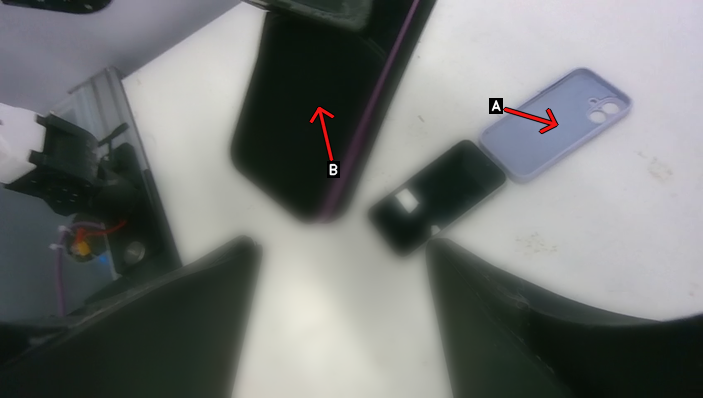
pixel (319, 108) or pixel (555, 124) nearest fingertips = pixel (319, 108)
